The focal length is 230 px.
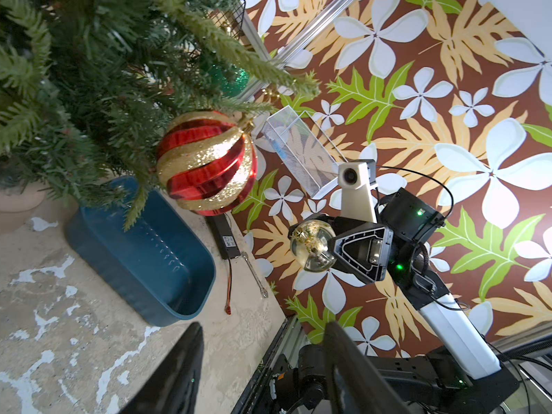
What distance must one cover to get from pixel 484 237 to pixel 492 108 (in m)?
0.327

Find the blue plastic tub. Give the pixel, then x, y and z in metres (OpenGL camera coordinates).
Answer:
[149, 257], at (-0.238, -0.089, -0.424)

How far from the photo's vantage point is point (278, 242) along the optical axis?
84.6 centimetres

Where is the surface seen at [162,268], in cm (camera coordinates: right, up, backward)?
(-21.9, -11.1, -43.6)

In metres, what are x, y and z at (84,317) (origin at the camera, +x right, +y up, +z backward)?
(-0.253, -0.136, -0.292)

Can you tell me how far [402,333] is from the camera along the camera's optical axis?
72.1 centimetres

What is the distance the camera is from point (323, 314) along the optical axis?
79.5 cm

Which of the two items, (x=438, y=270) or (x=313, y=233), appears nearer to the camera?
(x=313, y=233)

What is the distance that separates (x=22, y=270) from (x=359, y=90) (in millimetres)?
862

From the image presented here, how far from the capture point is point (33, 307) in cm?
25.5

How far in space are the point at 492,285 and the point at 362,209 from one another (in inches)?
23.30

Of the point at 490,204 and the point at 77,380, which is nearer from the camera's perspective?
the point at 77,380

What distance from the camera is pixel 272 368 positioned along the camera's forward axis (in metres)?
0.558

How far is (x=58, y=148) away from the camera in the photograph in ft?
0.517

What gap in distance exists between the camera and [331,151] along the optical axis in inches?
30.74

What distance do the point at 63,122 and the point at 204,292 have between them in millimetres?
344

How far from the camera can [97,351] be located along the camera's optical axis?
0.942ft
